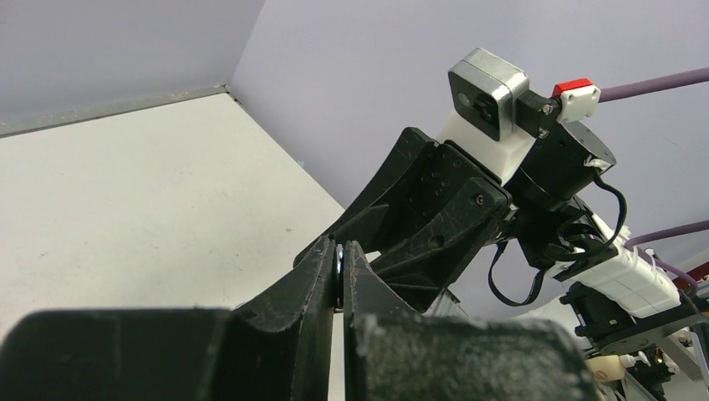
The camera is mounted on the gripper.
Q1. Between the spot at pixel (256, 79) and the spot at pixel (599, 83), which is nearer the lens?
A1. The spot at pixel (599, 83).

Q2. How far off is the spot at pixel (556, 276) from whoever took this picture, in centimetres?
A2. 31.5cm.

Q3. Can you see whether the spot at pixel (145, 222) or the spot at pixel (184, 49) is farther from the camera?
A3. The spot at pixel (184, 49).

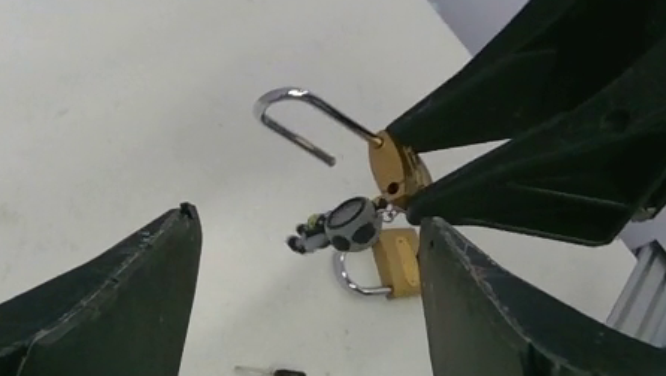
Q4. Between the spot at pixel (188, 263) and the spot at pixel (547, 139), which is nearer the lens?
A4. The spot at pixel (188, 263).

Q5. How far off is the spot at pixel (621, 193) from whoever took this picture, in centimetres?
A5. 23.1cm.

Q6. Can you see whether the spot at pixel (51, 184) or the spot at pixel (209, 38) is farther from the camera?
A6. The spot at pixel (209, 38).

